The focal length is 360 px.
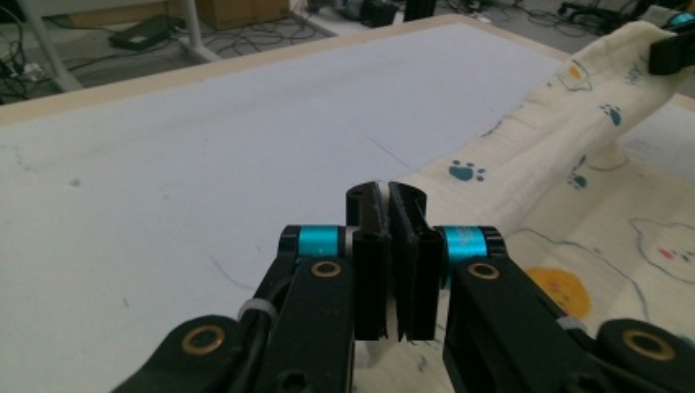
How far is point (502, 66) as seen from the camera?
41.9 centimetres

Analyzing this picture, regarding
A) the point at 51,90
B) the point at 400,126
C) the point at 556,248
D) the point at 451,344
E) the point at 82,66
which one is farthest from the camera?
the point at 82,66

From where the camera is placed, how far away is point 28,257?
178 millimetres

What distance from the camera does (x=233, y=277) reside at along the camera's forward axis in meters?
0.180

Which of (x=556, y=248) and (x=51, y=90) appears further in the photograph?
(x=51, y=90)

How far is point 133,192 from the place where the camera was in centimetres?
21.7

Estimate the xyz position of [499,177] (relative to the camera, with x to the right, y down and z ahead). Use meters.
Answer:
(0.070, -0.009, 0.165)

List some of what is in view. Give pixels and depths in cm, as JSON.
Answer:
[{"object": "cloth", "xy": [564, 138], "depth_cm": 18.4}]

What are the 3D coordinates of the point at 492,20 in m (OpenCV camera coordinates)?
(1.118, -1.363, 2.732)

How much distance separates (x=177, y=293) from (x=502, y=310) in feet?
0.517

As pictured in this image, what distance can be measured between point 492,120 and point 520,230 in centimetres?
13.6

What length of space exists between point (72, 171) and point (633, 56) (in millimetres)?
371

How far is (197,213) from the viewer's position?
209mm

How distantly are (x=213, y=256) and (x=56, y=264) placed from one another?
0.249 feet

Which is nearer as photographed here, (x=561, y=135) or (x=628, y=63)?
(x=561, y=135)

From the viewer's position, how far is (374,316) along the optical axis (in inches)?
3.19

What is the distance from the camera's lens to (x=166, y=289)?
0.566 ft

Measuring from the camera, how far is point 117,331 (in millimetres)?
156
